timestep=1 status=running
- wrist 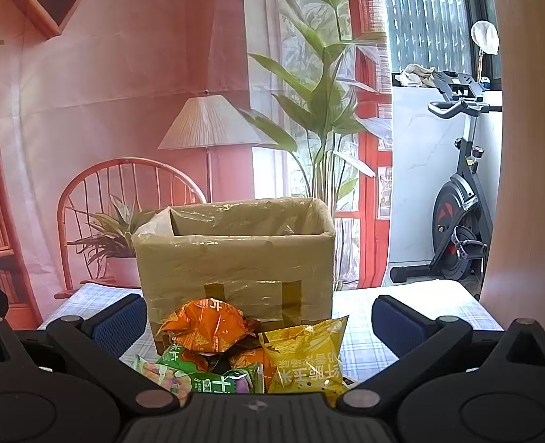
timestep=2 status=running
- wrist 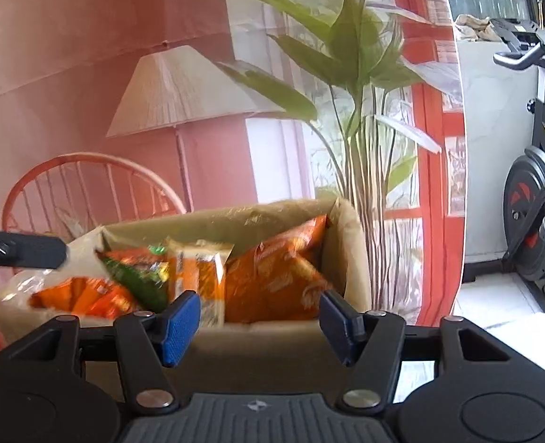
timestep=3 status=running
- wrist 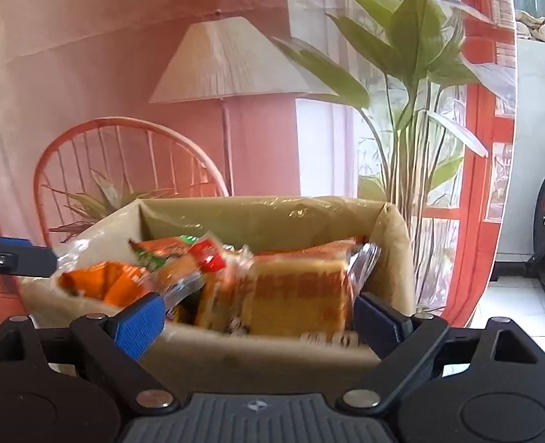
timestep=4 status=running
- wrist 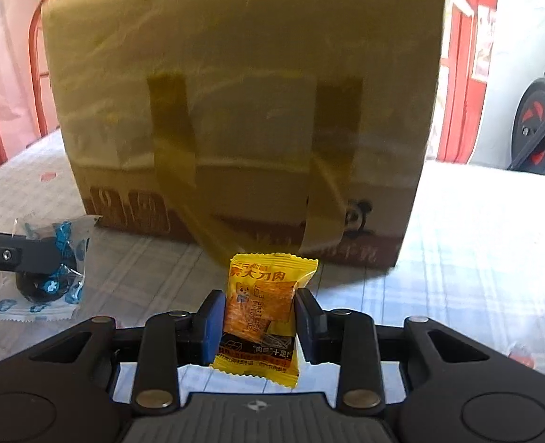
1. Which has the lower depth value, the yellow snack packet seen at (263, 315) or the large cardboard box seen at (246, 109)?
That's the yellow snack packet.
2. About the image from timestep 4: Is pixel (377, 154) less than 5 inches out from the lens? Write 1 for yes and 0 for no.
0
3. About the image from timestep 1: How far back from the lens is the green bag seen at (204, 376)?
Approximately 15.5 inches.
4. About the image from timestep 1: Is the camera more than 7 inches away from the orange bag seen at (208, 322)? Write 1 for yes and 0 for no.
1
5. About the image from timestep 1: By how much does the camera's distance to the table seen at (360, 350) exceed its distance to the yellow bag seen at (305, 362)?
That's about 6.9 inches.
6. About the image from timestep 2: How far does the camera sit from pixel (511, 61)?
Close to 28.1 inches.
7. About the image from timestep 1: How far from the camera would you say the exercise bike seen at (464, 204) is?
Looks like 52.7 inches.
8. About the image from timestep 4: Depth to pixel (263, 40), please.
Pixel (263, 40) sits about 7.4 inches away.
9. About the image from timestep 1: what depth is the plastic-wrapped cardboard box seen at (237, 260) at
Around 19.2 inches.
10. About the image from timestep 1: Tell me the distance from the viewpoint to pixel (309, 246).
Depth: 19.0 inches.
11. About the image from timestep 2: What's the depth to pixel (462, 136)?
21.6 inches, roughly.
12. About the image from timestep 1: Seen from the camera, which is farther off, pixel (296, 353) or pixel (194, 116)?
That's pixel (194, 116).
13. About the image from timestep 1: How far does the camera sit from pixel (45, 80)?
Looks like 26.5 inches.
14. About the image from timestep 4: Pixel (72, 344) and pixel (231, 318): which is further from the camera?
It's pixel (231, 318).
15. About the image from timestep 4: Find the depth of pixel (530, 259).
It's about 10.9 inches away.
